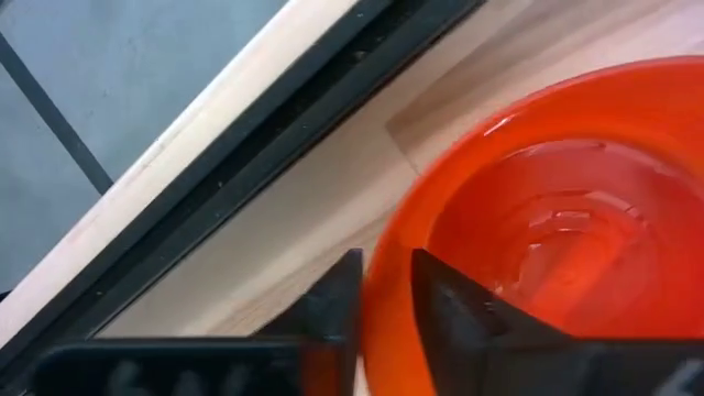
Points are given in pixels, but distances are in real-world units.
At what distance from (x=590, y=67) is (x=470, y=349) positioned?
3.55 inches

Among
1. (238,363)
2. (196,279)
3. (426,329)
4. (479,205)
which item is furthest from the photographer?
(196,279)

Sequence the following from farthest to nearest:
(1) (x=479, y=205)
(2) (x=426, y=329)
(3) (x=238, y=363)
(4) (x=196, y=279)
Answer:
(4) (x=196, y=279) > (1) (x=479, y=205) > (2) (x=426, y=329) > (3) (x=238, y=363)

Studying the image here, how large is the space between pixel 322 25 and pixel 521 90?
6.3cm

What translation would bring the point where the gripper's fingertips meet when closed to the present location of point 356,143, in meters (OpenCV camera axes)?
(-0.009, -0.039, 0.013)

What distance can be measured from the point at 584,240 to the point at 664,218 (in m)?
0.02

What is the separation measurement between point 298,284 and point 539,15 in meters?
0.12

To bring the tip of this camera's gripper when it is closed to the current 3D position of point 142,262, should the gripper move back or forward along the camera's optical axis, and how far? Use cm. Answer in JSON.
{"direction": "forward", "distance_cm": 3.0}

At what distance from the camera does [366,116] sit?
4.70 inches

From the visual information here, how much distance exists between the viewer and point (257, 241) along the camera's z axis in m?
0.14

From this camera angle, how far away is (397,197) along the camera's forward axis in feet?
0.40

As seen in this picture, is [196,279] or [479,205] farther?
[196,279]

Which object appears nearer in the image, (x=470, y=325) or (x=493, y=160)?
(x=470, y=325)

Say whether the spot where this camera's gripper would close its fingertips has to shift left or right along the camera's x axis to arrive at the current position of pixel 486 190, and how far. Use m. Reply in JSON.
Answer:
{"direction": "right", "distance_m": 0.030}

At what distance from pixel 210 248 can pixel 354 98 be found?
3.29 inches

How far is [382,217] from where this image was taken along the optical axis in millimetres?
126

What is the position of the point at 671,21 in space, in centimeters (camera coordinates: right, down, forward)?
(8.6, -4.9, 9.7)

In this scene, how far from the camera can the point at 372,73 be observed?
10.7 cm

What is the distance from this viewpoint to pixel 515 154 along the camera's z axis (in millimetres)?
104

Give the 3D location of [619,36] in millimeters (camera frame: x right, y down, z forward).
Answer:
(75, -47, 100)

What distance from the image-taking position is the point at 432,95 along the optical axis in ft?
0.37

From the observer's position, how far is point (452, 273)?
0.09 m

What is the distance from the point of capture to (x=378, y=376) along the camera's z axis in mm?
99

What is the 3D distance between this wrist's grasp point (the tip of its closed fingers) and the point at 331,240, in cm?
2.9

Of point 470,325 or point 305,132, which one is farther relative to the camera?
point 305,132

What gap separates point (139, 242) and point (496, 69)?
0.14 meters

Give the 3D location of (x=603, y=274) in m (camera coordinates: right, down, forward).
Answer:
(0.078, 0.023, 0.111)
